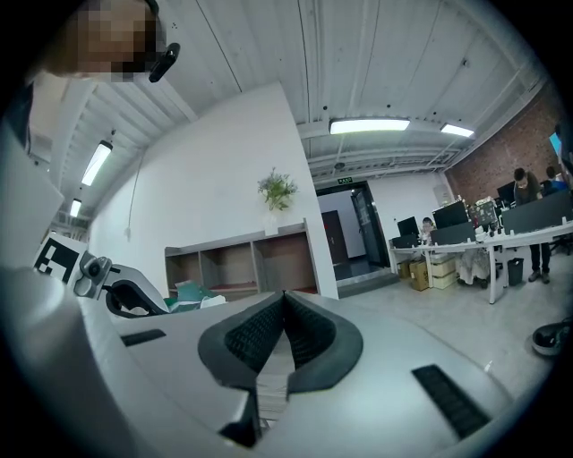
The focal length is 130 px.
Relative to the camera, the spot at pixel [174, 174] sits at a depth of 98.0 cm.
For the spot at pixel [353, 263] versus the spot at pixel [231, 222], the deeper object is the spot at pixel [353, 263].
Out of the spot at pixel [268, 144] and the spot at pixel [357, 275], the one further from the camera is the spot at pixel [357, 275].
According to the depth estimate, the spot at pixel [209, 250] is 65.4 cm from the camera.
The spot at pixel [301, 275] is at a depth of 66.7 cm.
